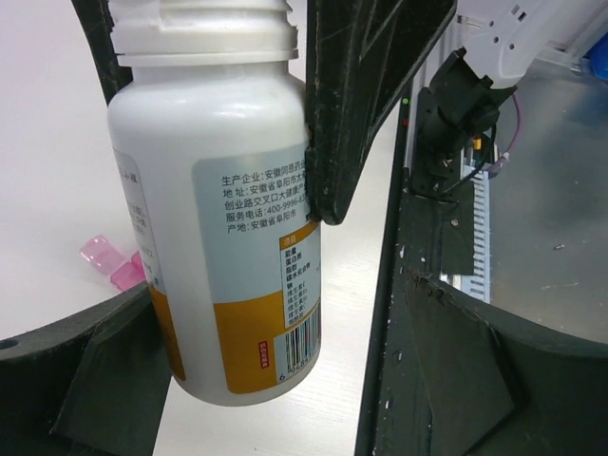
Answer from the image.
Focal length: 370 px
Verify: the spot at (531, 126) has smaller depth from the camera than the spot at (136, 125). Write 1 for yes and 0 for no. 0
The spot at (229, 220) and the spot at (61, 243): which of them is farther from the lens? spot at (61, 243)
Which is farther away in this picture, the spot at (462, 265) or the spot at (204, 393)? spot at (462, 265)
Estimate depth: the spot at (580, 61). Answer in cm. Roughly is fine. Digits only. 68
